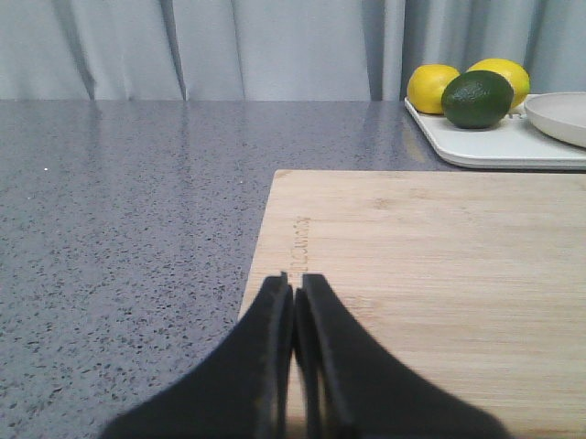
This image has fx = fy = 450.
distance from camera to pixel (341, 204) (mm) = 316
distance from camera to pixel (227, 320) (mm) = 229
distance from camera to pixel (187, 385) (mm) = 67
